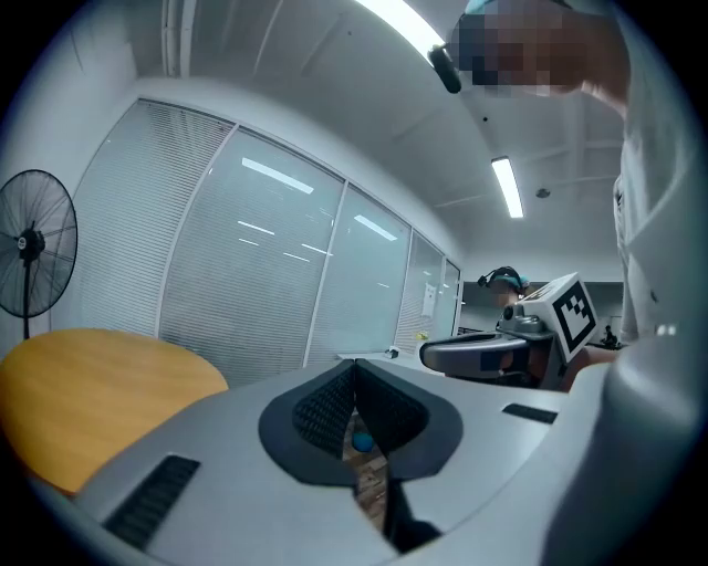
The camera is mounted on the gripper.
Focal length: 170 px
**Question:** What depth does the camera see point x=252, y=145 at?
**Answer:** 38.7 inches

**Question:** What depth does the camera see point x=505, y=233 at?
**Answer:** 108.9 inches

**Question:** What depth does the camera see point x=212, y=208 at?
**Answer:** 34.5 inches

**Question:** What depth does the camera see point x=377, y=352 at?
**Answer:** 69.8 inches

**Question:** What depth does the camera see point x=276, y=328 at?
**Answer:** 45.7 inches

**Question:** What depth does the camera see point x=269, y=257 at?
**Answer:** 44.5 inches

